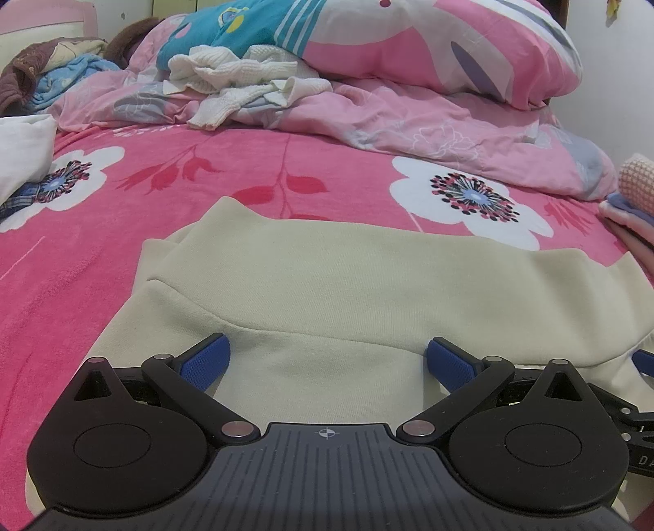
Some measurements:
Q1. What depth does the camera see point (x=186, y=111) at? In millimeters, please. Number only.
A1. 488

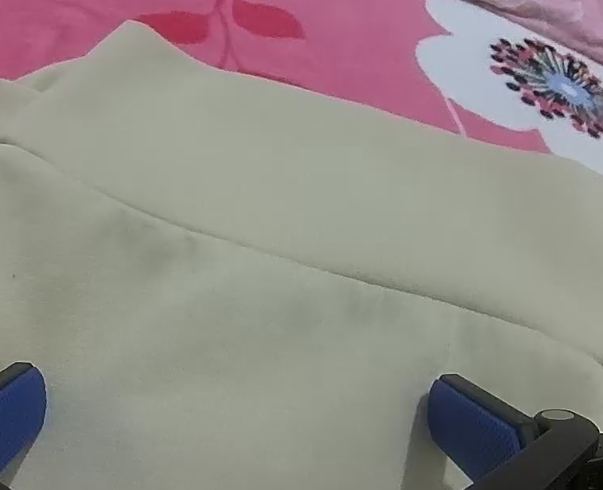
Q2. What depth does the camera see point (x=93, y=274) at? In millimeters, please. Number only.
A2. 152

